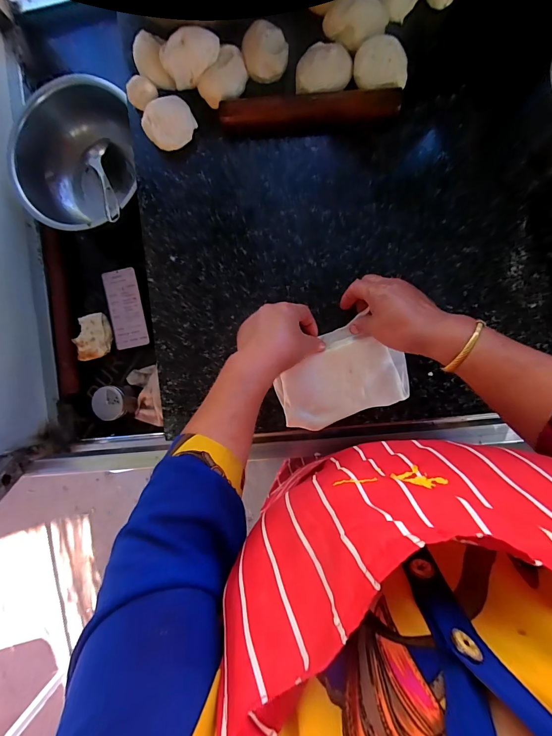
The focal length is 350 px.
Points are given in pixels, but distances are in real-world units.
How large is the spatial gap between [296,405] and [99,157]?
0.592 meters

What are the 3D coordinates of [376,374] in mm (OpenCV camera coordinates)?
(134, 9, 464)

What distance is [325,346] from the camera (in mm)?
463

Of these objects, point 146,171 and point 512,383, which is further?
point 146,171

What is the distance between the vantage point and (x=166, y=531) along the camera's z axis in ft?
0.866

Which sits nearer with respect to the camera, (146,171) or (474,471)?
(474,471)

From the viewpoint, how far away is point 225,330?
1.602ft

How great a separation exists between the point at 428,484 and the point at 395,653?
0.361 feet

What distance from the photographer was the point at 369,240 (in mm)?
464

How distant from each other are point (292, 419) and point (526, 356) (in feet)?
0.887

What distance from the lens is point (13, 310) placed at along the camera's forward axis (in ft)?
2.203

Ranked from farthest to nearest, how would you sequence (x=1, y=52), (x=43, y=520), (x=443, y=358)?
1. (x=43, y=520)
2. (x=1, y=52)
3. (x=443, y=358)

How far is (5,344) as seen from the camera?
666mm

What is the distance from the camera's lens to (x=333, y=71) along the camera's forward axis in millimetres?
434

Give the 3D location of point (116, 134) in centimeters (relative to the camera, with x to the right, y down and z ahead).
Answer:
(-30.4, -44.6, 66.3)

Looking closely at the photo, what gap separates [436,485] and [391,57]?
1.625 feet

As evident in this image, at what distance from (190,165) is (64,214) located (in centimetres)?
34.8

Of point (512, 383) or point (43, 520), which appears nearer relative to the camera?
point (512, 383)

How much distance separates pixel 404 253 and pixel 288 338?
0.693 ft

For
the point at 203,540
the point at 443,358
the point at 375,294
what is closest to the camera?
the point at 203,540

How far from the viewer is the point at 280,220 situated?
1.563 ft

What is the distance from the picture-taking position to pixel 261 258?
0.480 meters

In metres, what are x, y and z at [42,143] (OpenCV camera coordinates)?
(-0.424, -0.407, 0.631)
